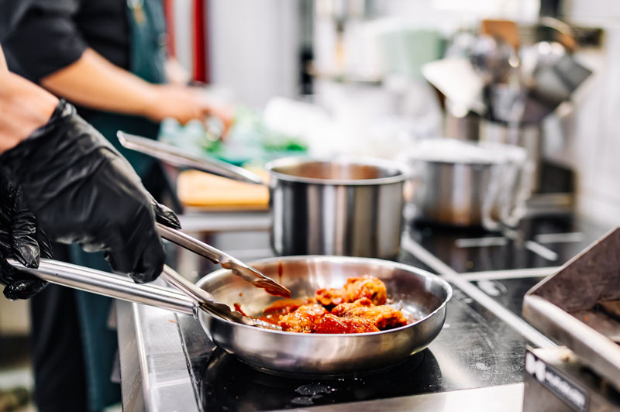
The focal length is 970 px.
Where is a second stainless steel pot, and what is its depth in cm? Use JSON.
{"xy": [336, 207], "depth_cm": 127.6}
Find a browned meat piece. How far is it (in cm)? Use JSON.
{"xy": [372, 314], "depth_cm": 99.7}
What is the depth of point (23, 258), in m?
0.913
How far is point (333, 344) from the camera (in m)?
0.913
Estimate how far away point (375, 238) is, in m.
1.293
